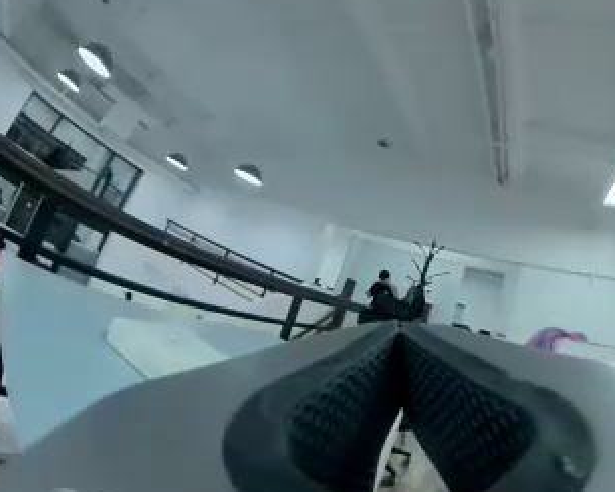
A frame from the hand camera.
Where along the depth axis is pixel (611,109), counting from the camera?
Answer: I'd say 1845 millimetres.
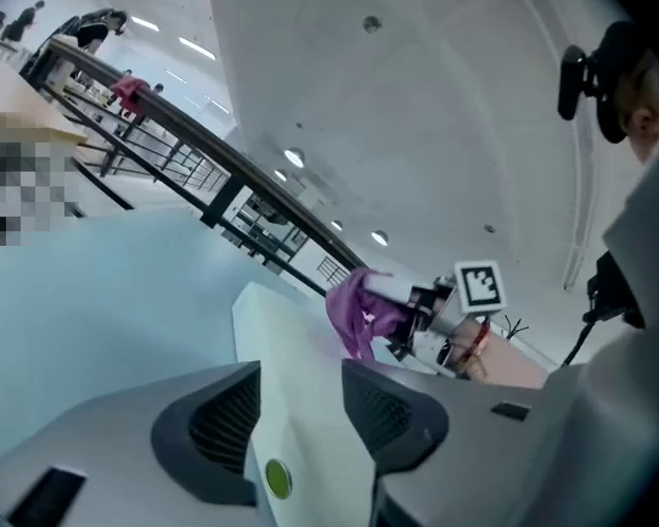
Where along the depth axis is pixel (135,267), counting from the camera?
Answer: I'd say 160 millimetres.
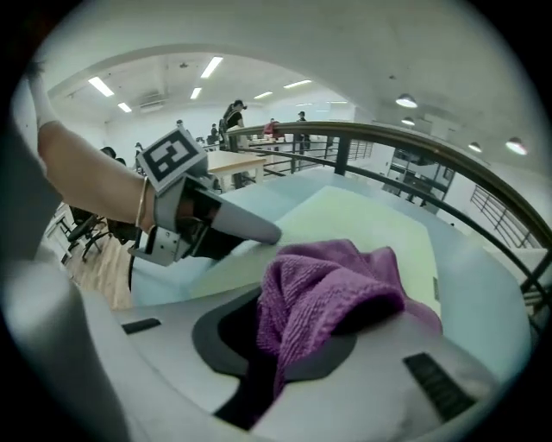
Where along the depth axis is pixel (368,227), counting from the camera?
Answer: I'd say 176 millimetres.
